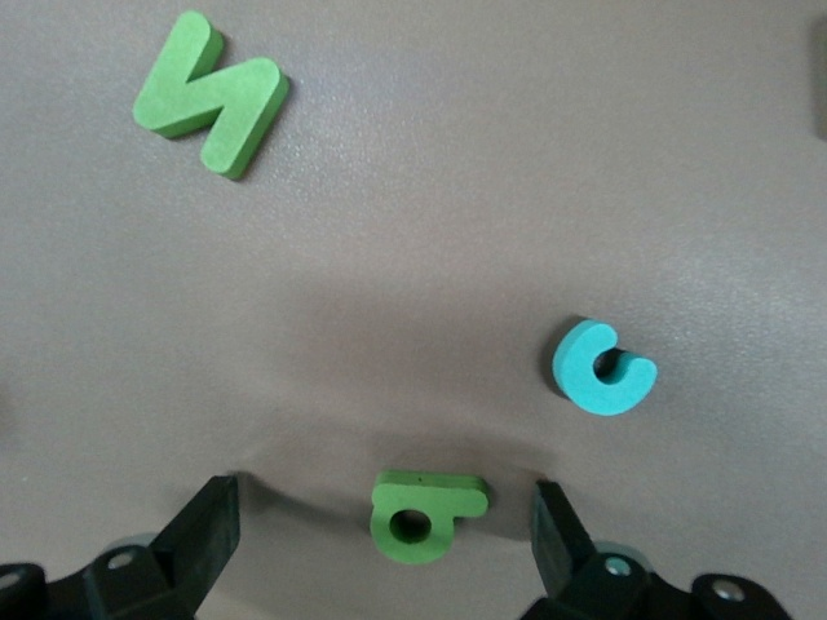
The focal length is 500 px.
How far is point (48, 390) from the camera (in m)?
0.146
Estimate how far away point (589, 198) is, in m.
0.133
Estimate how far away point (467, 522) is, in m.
0.148
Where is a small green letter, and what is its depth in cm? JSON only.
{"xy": [418, 504], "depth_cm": 14.0}
